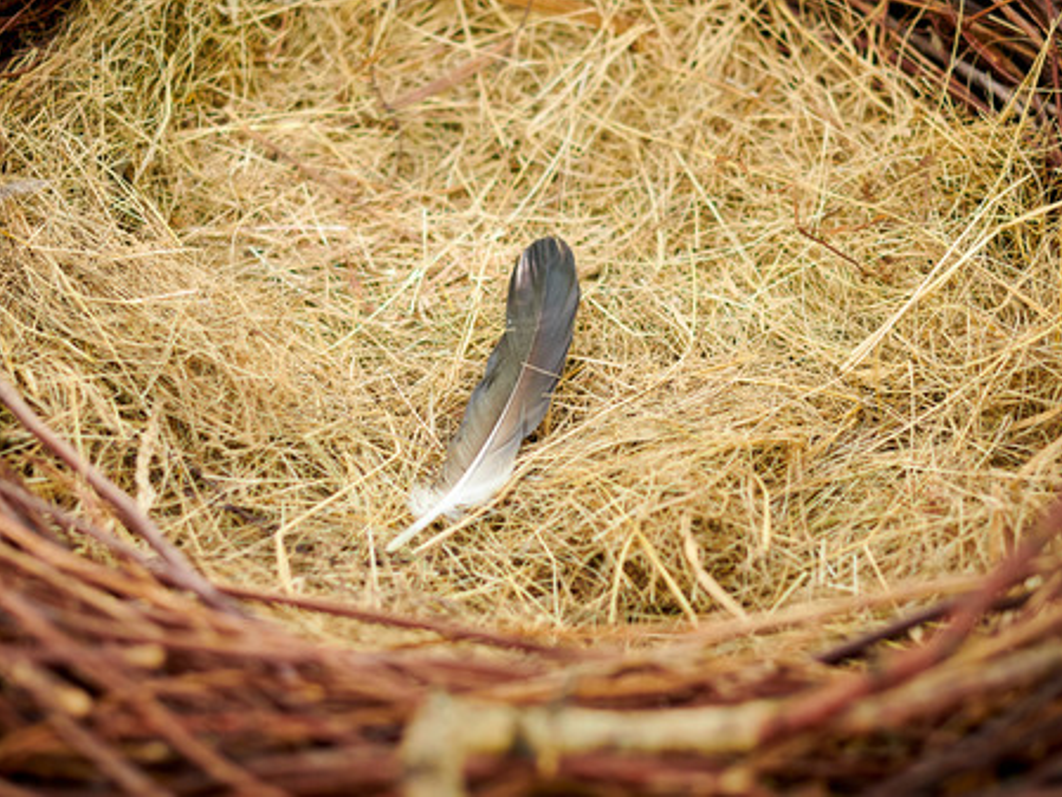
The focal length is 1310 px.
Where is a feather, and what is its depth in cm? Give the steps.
Pixel: (507, 386)
Endpoints: (391, 552), (571, 249)
Size in pixels = sqrt((571 - 391)**2 + (552 - 249)**2) = 352 px
Actual size ~ 15.0 cm
Distance from the camera = focal length * actual size / size in pixels = 1310 * 15.0 / 352 = 55.8 cm
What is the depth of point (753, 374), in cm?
58.3
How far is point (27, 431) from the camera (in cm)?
51.5
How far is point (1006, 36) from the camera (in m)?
0.638
